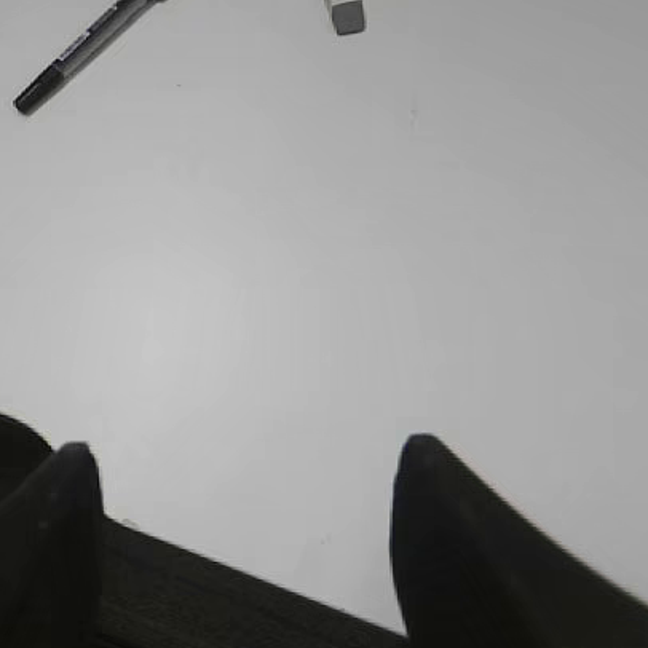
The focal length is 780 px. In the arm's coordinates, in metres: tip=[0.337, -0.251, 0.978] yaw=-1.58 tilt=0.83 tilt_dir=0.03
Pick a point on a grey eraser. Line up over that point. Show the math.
Grey eraser: at (345, 7)
Going straight down, the gripper lands at: (274, 646)
Gap right in the picture ≈ 0.045 m
Gap up in the picture ≈ 0.285 m
Picture right, in the arm's axes = (cos(yaw), sin(yaw)) = (cos(-1.58), sin(-1.58)) = (-0.009, -1.000)
Picture up, in the arm's axes = (-sin(yaw), cos(yaw)) = (1.000, -0.009)
Move = gap right × picture right + gap up × picture up = 0.045 × (-0.009, -1.000) + 0.285 × (1.000, -0.009) = (0.285, -0.048) m
New position = tip + move = (0.337, -0.251) + (0.285, -0.048) = (0.622, -0.299) m
Distance to move = √(0.285² + (-0.048)²) = 0.289 m
Lined up before moving (within 0.02 m)? 0.289 ≥ 0.02, so no
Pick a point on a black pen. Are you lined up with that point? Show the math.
Black pen: at (75, 61)
Going straight down, the gripper lands at: (274, 646)
Gap right in the picture ≈ -0.090 m
Gap up in the picture ≈ 0.257 m
Picture right, in the arm's axes = (cos(yaw), sin(yaw)) = (cos(-1.58), sin(-1.58)) = (-0.009, -1.000)
Picture up, in the arm's axes = (-sin(yaw), cos(yaw)) = (1.000, -0.009)
Move = gap right × picture right + gap up × picture up = -0.090 × (-0.009, -1.000) + 0.257 × (1.000, -0.009) = (0.258, 0.088) m
New position = tip + move = (0.337, -0.251) + (0.258, 0.088) = (0.595, -0.163) m
Distance to move = √(0.258² + 0.088²) = 0.273 m
Lined up (within 0.02 m)? 0.273 ≥ 0.02, so no
